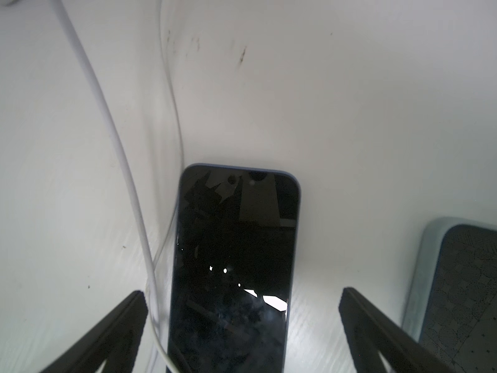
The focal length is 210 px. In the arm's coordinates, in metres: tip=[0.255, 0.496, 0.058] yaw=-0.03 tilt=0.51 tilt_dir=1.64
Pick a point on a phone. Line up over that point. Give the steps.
Phone: at (233, 258)
Going straight down, the gripper lands at: (245, 276)
Error right in the picture ~ -0.007 m
Error up in the picture ~ 0.011 m
Picture right, in the arm's axes = (cos(yaw), sin(yaw)) = (cos(-0.03), sin(-0.03)) = (1.000, -0.030)
Picture up, in the arm's axes = (-sin(yaw), cos(yaw)) = (0.030, 1.000)
Move = error right * picture right + error up * picture up = -0.007 * (1.000, -0.030) + 0.011 * (0.030, 1.000) = (-0.007, 0.011) m
Goal = tip + move = (0.255, 0.496) + (-0.007, 0.011) = (0.248, 0.507) m
Distance to move = sqrt((-0.007)**2 + 0.011**2) = 0.013 m
Lined up before the move (within 0.02 m)? 0.013 < 0.02, so yes
